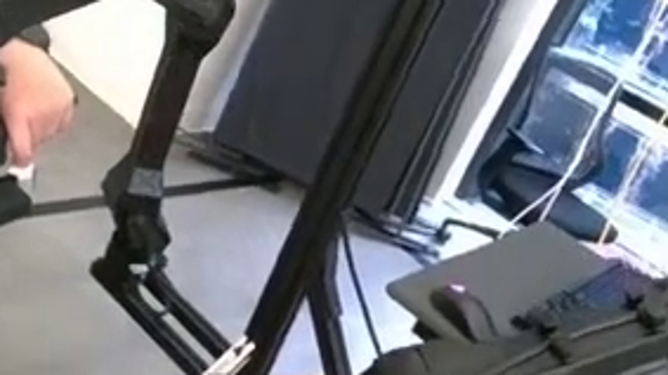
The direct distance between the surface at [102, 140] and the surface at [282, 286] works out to 2.63 m.
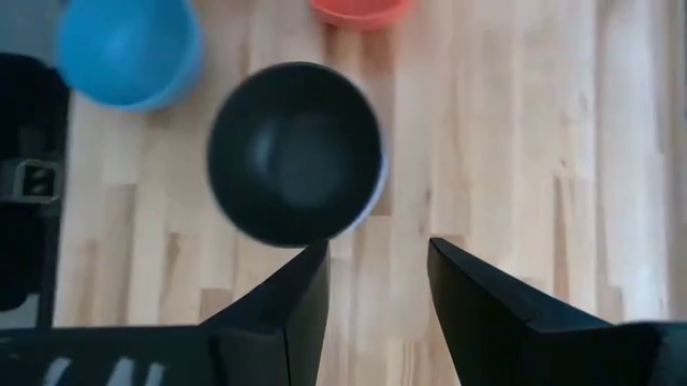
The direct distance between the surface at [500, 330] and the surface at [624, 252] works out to 0.42 m.
